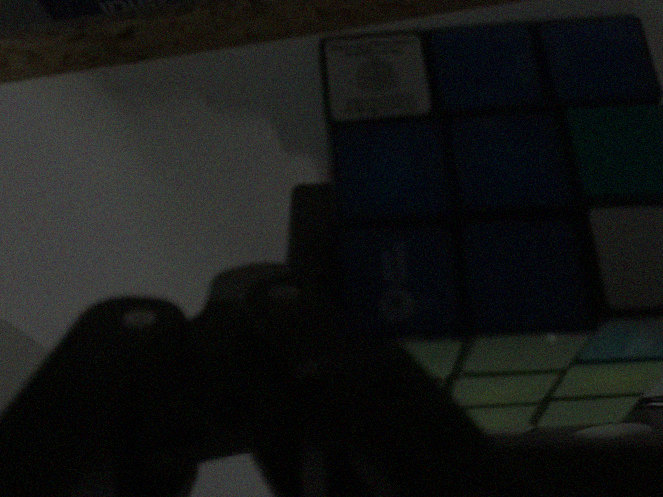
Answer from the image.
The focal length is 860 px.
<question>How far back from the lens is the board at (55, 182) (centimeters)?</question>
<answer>19.2 centimetres</answer>
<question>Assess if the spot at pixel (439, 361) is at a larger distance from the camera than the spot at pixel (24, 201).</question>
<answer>no</answer>
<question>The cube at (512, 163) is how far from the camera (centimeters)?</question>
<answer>14.4 centimetres</answer>
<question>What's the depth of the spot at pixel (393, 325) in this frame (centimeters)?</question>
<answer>13.3 centimetres</answer>
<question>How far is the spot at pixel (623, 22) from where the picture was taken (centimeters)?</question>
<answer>15.5 centimetres</answer>
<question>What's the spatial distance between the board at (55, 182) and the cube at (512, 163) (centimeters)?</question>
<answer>10.4 centimetres</answer>
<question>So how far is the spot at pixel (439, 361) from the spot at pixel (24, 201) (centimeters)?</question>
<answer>10.9 centimetres</answer>
